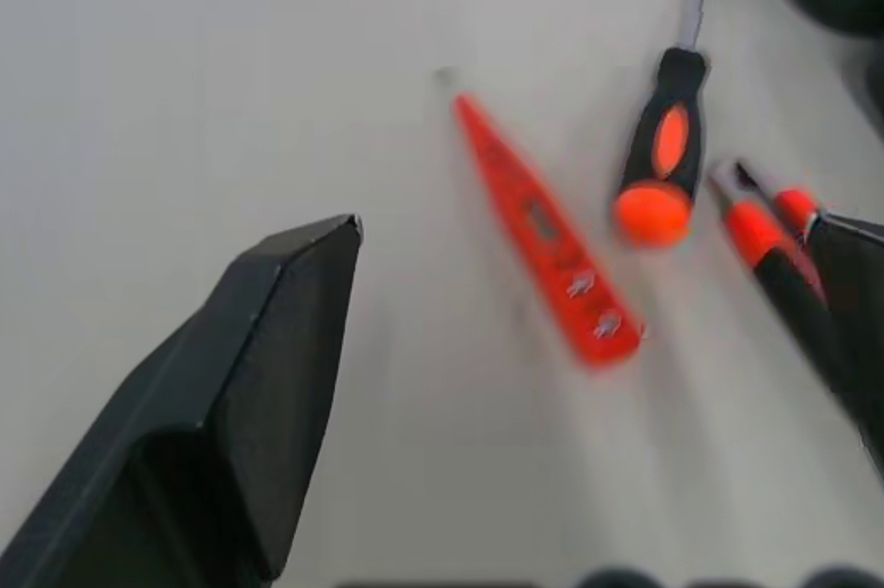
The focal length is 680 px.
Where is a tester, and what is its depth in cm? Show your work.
Location: (541, 228)
Endpoints: (507, 233), (555, 200)
Size in the image = √((555 − 507)² + (233 − 200)²) = 58 px
Actual size ≈ 1.7 cm
Distance from the camera = focal length × actual size ÷ size in the image = 680 × 1.7 ÷ 58 = 19.9 cm
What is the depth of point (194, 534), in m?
0.062
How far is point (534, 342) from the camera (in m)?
0.180
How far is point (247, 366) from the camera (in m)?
0.065
